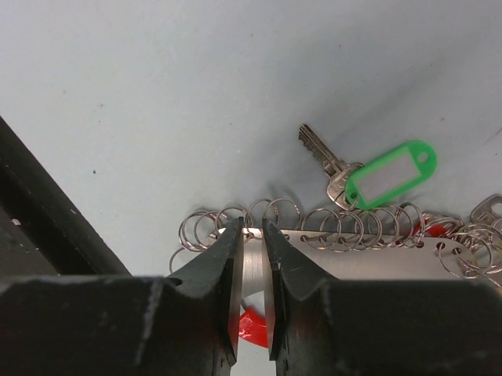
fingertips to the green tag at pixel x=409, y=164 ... 8.7 cm
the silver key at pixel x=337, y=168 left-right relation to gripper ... right
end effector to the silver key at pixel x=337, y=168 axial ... 3.1 cm
